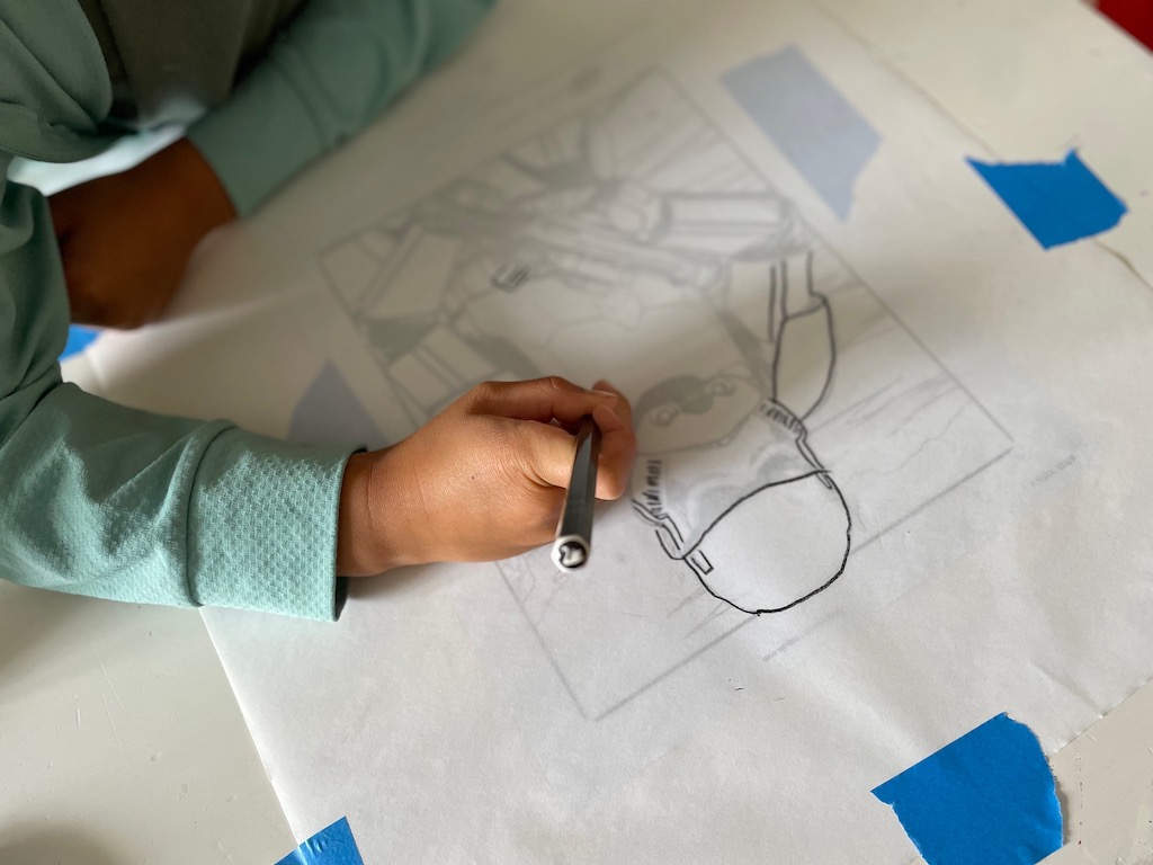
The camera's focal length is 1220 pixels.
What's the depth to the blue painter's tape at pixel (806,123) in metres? 0.531 m
